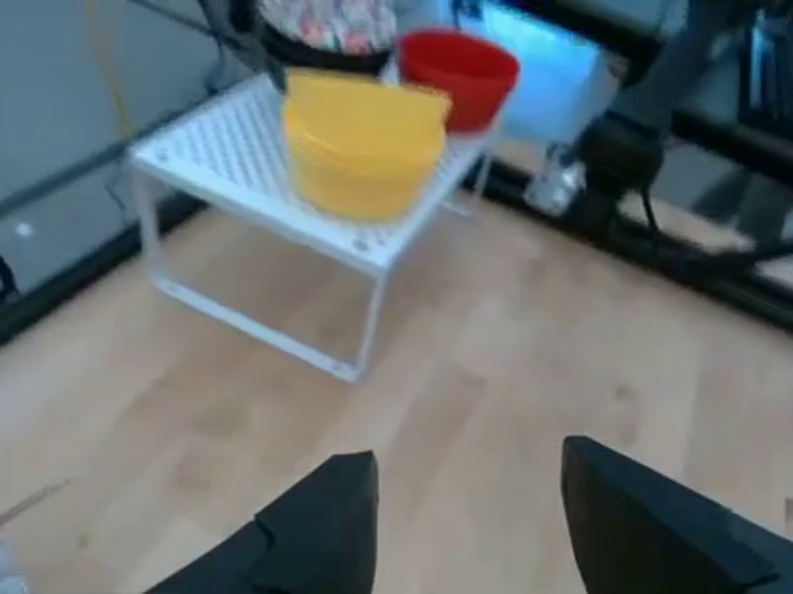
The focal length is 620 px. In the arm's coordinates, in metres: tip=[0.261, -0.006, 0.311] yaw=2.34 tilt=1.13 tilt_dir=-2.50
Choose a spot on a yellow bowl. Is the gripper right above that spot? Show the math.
Yellow bowl: at (361, 138)
Spot straight below the gripper: below the image
Gap right in the image: about -0.013 m
Gap up in the image: about 0.324 m
Image right, in the arm's axes = (cos(yaw), sin(yaw)) = (cos(2.34), sin(2.34)) = (-0.696, 0.718)
Image up, in the arm's axes = (-sin(yaw), cos(yaw)) = (-0.718, -0.696)
Move = gap right * image right + gap up * image up = -0.013 * (-0.696, 0.718) + 0.324 * (-0.718, -0.696) = (-0.224, -0.235) m
New position = tip + move = (0.261, -0.006) + (-0.224, -0.235) = (0.037, -0.241) m
Distance to move = sqrt((-0.224)^2 + (-0.235)^2) = 0.325 m
Lined up (within 0.02 m)? 0.325 >= 0.02, so no
